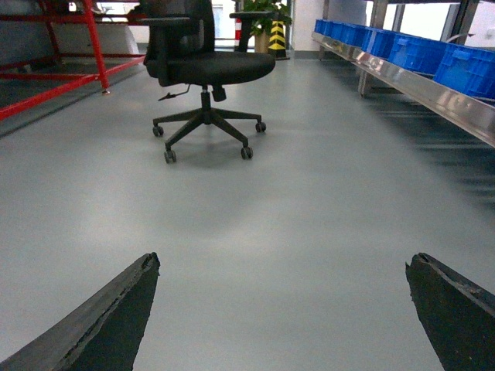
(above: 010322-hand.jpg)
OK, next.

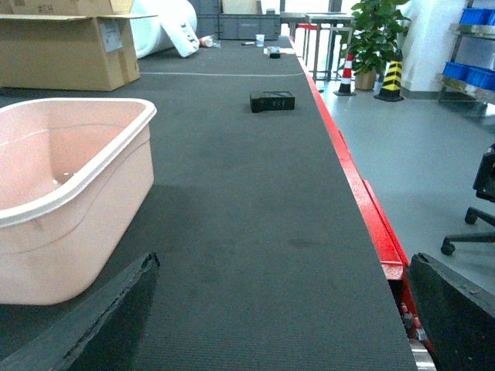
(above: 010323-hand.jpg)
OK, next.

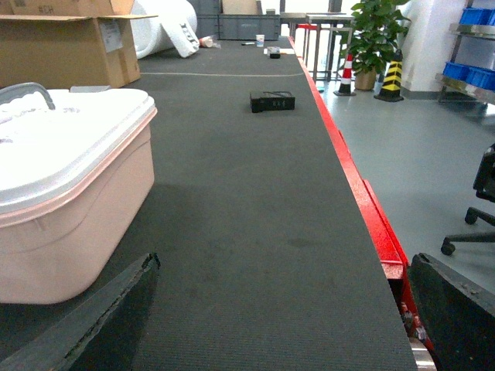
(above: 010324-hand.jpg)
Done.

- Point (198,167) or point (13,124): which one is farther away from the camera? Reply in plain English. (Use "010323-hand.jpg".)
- Of point (198,167) and point (13,124), the more remote from the camera is point (198,167).
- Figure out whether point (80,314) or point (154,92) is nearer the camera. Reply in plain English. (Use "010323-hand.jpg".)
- Between point (154,92) and point (80,314), the lens is nearest to point (80,314).
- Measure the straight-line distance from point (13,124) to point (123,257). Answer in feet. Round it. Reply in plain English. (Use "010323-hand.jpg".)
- The distance of point (13,124) from point (123,257) is about 1 foot.
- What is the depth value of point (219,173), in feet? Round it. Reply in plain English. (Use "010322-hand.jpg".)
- Point (219,173) is at a depth of 5 feet.
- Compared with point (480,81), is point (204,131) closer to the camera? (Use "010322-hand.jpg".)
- No.
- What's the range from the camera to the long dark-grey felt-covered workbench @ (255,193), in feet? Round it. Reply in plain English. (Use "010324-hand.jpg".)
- The depth of the long dark-grey felt-covered workbench @ (255,193) is 2 feet.
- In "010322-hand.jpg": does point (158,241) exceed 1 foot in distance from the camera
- Yes.
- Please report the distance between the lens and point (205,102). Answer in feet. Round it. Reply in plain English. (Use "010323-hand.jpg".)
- Measured from the camera, point (205,102) is 3 feet away.
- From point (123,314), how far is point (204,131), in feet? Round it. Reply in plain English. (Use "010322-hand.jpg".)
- The real-world distance between point (123,314) and point (204,131) is approximately 6 feet.
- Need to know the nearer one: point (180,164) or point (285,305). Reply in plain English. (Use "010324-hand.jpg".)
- Between point (285,305) and point (180,164), the nearer to the camera turns out to be point (285,305).
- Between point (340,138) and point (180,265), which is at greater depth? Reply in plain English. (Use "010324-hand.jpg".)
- Ranking point (340,138) and point (180,265) by depth, the farther comes out as point (340,138).
